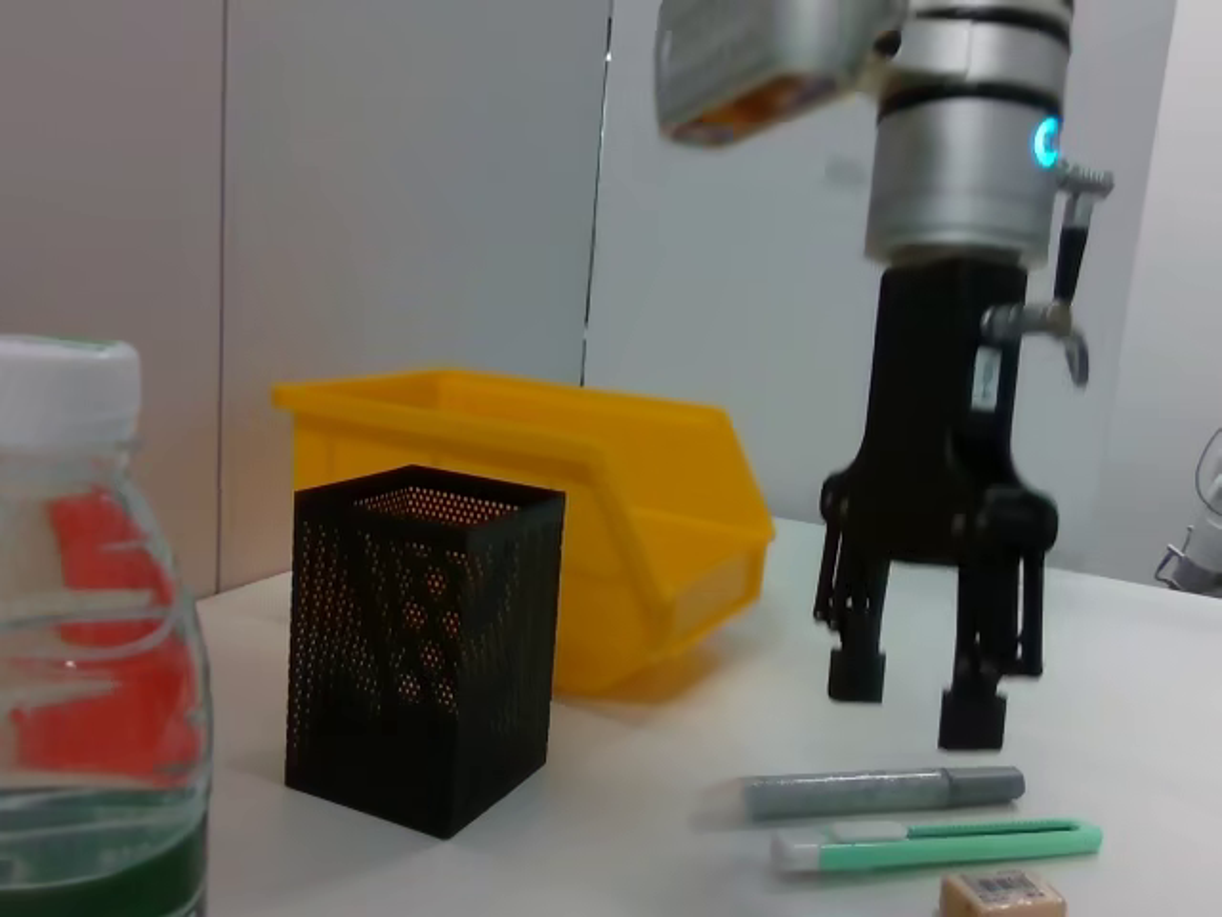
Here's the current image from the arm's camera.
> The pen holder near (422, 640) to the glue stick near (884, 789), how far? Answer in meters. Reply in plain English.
Best guess: 0.183 metres.
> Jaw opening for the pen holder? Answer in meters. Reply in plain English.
0.095 metres or so.
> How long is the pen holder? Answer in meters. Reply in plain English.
Estimated 0.135 metres.
